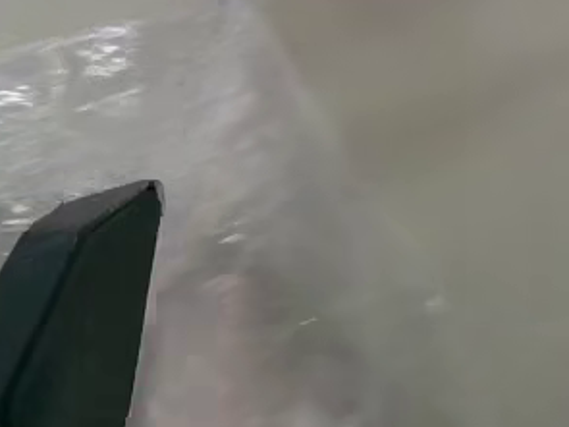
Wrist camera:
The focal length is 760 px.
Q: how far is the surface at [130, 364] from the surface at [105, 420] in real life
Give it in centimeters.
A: 1.0 centimeters.
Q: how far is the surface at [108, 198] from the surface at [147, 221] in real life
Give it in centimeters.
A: 0.7 centimeters.
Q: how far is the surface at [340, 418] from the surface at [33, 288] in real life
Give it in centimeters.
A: 10.8 centimeters.
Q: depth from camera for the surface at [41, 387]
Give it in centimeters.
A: 6.7 centimeters.
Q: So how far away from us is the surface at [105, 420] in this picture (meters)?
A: 0.081 meters.
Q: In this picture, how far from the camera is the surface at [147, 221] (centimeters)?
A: 9.7 centimeters.
